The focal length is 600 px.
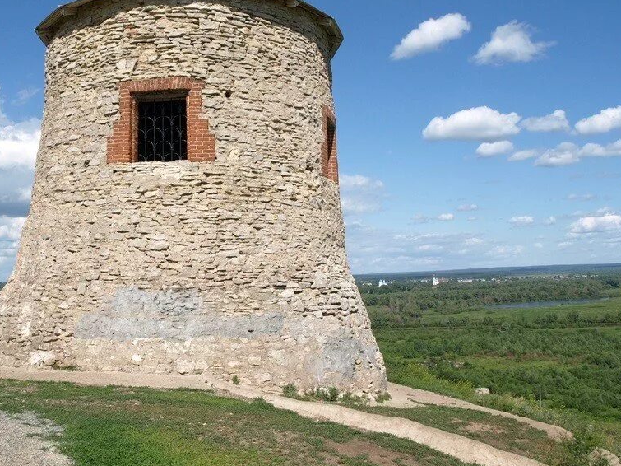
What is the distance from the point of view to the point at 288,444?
22.1ft

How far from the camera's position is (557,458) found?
8273 mm

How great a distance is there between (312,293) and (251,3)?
17.9 ft

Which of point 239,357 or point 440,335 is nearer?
point 239,357

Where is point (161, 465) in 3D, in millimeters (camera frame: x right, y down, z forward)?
(-1342, 2084, 5461)

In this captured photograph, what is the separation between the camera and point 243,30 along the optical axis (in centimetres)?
1090

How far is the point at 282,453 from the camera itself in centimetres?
643

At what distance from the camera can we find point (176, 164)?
34.3ft

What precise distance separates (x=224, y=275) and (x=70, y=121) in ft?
13.8

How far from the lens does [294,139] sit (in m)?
11.3

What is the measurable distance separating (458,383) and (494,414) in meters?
8.42

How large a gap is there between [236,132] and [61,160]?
3.38 meters

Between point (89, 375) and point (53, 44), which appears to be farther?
point (53, 44)

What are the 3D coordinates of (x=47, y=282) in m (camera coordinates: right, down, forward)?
(-4.71, 0.89, 10.60)

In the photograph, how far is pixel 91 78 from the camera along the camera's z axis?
10.8 m

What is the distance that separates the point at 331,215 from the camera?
12.0 m

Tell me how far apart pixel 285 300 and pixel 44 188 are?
5.14 m

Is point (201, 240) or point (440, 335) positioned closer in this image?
point (201, 240)

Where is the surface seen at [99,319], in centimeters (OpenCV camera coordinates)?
(-357, 146, 1009)

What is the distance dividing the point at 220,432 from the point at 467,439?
10.5ft

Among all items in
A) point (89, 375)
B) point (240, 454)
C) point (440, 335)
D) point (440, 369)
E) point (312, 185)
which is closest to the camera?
point (240, 454)

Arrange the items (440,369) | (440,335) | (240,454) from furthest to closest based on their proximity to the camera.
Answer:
(440,335) > (440,369) > (240,454)

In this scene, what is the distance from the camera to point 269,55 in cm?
1113
